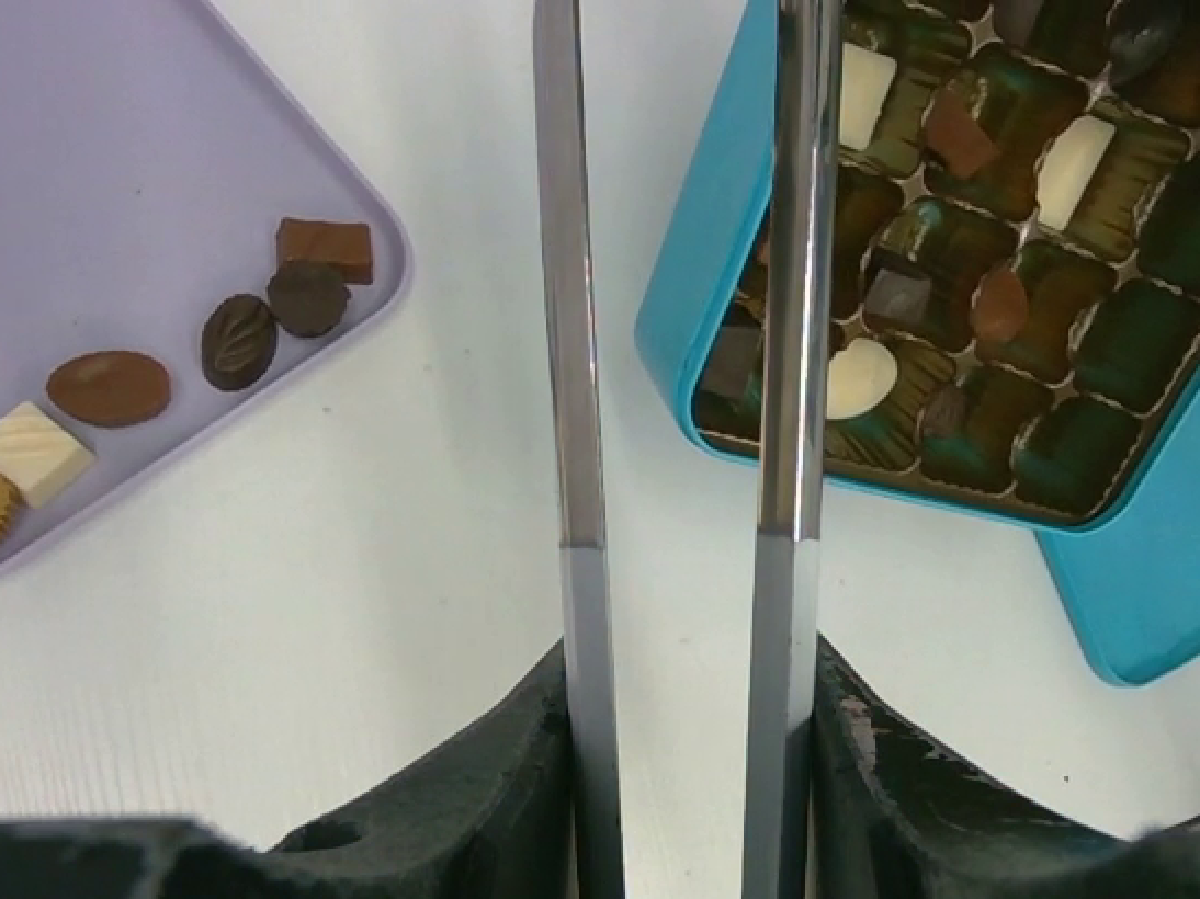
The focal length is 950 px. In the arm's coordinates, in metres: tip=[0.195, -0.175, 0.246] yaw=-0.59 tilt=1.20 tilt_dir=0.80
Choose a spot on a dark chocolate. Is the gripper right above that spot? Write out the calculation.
Dark chocolate: pixel (242, 327)
Going straight down, the gripper lands at: (448, 740)
Error right in the picture ≈ -0.086 m
Error up in the picture ≈ 0.145 m
Picture right, in the arm's axes = (cos(yaw), sin(yaw)) = (cos(-0.59), sin(-0.59)) = (0.831, -0.556)
Picture up, in the arm's axes = (-sin(yaw), cos(yaw)) = (0.556, 0.831)
Move = error right × picture right + error up × picture up = -0.086 × (0.831, -0.556) + 0.145 × (0.556, 0.831) = (0.009, 0.168) m
Goal = tip + move = (0.195, -0.175) + (0.009, 0.168) = (0.204, -0.007) m
Length of the move = √(0.009² + 0.168²) = 0.168 m
Lined up (within 0.02 m)? 0.168 ≥ 0.02, so no
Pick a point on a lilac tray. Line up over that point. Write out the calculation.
Lilac tray: pixel (42, 163)
Going straight down, the gripper lands at: (448, 740)
Error right in the picture ≈ -0.160 m
Error up in the picture ≈ 0.203 m
Picture right, in the arm's axes = (cos(yaw), sin(yaw)) = (cos(-0.59), sin(-0.59)) = (0.831, -0.556)
Picture up, in the arm's axes = (-sin(yaw), cos(yaw)) = (0.556, 0.831)
Move = error right × picture right + error up × picture up = -0.160 × (0.831, -0.556) + 0.203 × (0.556, 0.831) = (-0.020, 0.258) m
Goal = tip + move = (0.195, -0.175) + (-0.020, 0.258) = (0.175, 0.083) m
Length of the move = √((-0.020)² + 0.258²) = 0.259 m
Lined up before moving (within 0.02 m)? 0.259 ≥ 0.02, so no
